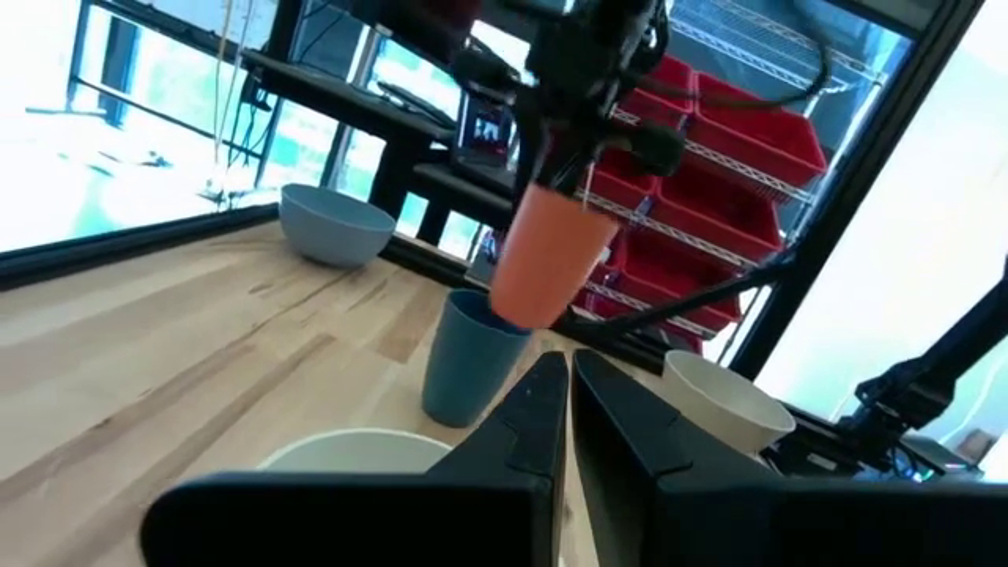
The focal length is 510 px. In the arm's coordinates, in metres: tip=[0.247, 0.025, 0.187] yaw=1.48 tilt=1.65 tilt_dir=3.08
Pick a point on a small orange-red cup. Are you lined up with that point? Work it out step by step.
Small orange-red cup: pixel (561, 235)
Where the gripper would land if lowered vertically: below the image
Gap right in the image ≈ 0.032 m
Gap up in the image ≈ 0.282 m
Image right, in the arm's axes = (cos(yaw), sin(yaw)) = (cos(1.48), sin(1.48)) = (0.091, 0.996)
Image up, in the arm's axes = (-sin(yaw), cos(yaw)) = (-0.996, 0.091)
Move = gap right × image right + gap up × image up = 0.032 × (0.091, 0.996) + 0.282 × (-0.996, 0.091) = (-0.278, 0.058) m
Target = tip + move = (0.247, 0.025) + (-0.278, 0.058) = (-0.031, 0.083) m
Distance to move = √((-0.278)² + 0.058²) = 0.284 m
Lined up (within 0.02 m)? 0.284 ≥ 0.02, so no
